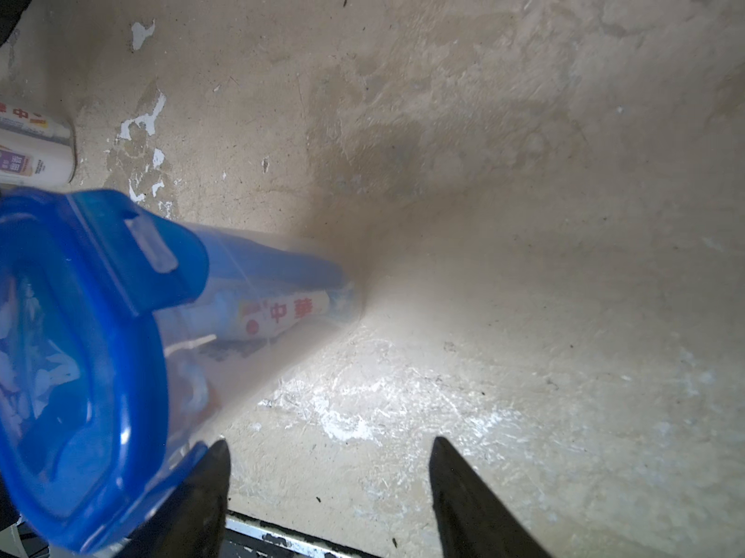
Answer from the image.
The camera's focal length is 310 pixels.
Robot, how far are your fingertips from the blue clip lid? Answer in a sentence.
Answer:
From the end effector fingertips to the blue clip lid it is 81 millimeters.
